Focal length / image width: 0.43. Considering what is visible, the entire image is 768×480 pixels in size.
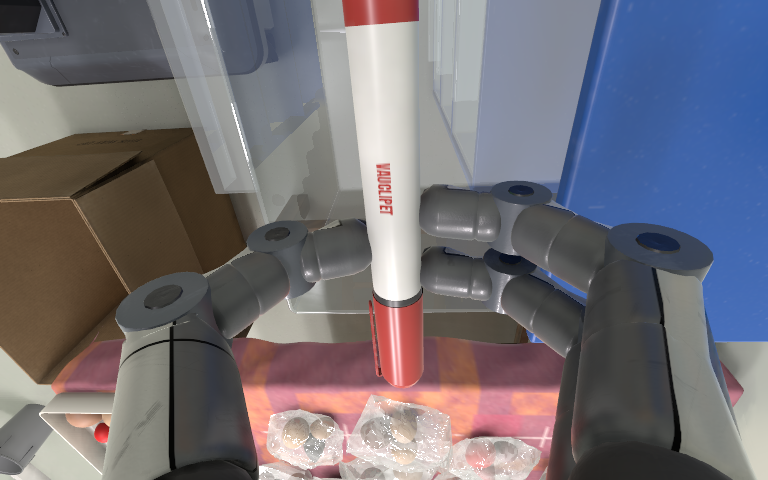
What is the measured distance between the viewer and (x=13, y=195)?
63.4cm

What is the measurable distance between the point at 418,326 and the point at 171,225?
0.91 meters

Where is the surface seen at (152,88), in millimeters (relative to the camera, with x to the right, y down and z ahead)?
(-668, -437, 986)

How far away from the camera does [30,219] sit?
93.4 centimetres

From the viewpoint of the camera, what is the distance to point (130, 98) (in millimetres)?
1004

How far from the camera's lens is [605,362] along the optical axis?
0.163 ft

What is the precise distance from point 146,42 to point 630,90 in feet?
2.85

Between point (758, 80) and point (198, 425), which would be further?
point (758, 80)

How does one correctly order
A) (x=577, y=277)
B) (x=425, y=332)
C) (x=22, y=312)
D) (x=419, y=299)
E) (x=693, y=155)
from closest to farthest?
1. (x=577, y=277)
2. (x=419, y=299)
3. (x=693, y=155)
4. (x=22, y=312)
5. (x=425, y=332)

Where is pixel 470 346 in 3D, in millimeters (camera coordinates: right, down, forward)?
(134, 165, 531)

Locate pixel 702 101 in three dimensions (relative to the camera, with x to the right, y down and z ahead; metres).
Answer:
(0.129, -0.056, 0.138)

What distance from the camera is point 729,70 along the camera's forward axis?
132 mm

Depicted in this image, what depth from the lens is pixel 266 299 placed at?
94mm

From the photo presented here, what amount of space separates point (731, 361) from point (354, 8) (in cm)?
71.5

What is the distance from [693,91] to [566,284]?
10.3cm

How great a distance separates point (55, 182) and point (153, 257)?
0.741 ft

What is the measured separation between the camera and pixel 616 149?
0.15 m

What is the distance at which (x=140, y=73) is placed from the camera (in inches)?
30.24

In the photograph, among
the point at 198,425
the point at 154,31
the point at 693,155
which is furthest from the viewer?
the point at 154,31

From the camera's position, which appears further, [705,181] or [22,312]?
[22,312]

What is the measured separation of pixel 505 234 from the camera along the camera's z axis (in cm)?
9.5

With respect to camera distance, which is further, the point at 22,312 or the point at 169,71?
the point at 22,312

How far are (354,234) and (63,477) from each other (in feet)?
12.10
